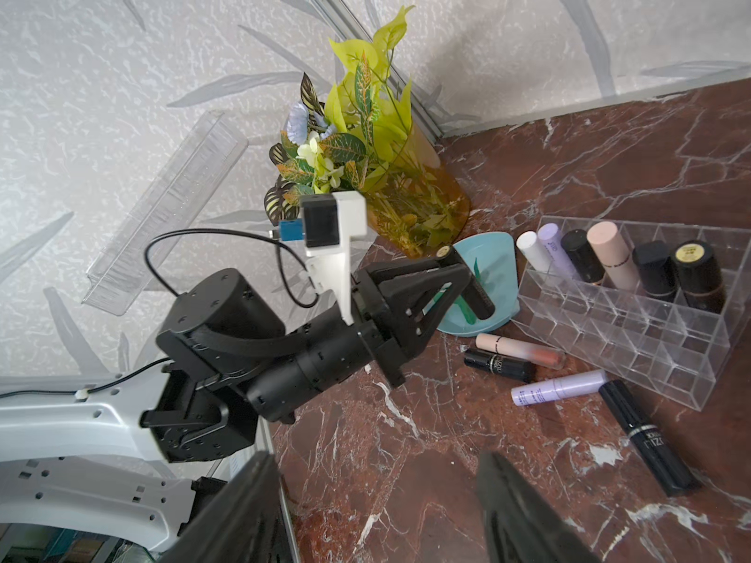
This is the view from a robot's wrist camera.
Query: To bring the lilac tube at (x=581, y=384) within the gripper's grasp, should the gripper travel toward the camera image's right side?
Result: Yes
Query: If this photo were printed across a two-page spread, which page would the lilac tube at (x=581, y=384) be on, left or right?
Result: Right
